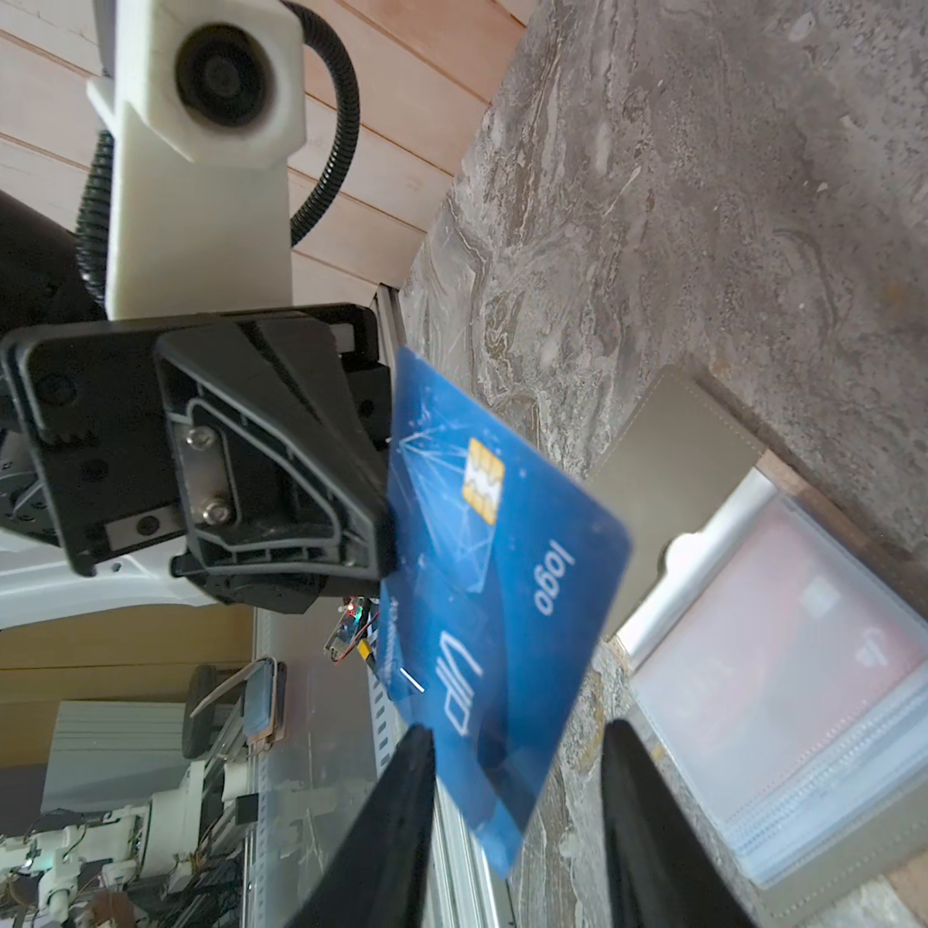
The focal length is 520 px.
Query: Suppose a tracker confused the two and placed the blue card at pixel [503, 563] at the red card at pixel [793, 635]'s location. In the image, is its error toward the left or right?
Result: Right.
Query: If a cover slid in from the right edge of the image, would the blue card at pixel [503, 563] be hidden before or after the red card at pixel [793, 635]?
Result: After.
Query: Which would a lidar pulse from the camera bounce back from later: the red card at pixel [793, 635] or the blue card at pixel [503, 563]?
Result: The red card.
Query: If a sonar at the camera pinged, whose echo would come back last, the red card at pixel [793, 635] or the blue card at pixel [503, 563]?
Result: The red card.
